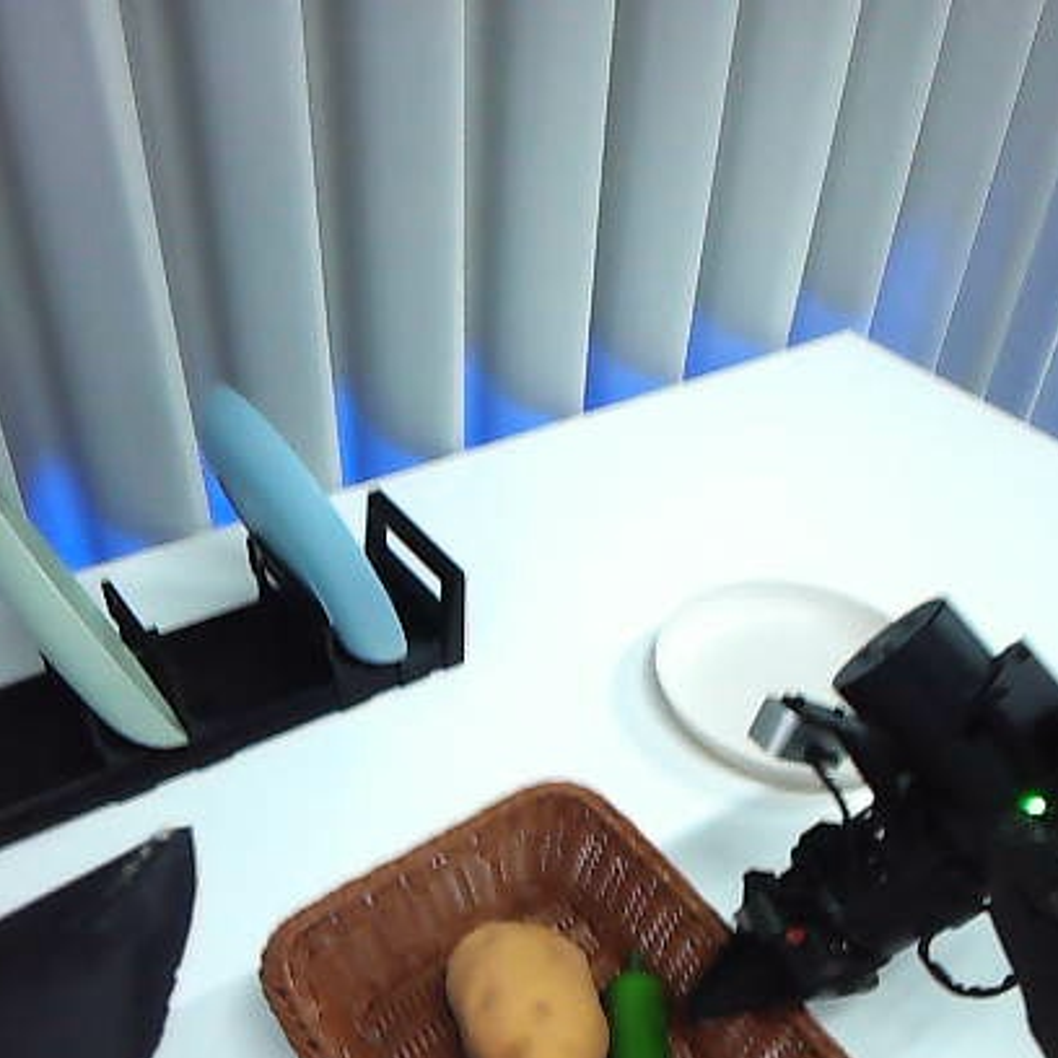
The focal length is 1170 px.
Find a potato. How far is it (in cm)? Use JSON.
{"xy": [522, 999], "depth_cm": 54.6}
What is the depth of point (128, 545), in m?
0.92
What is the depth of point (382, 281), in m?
0.94
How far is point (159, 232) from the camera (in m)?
0.79
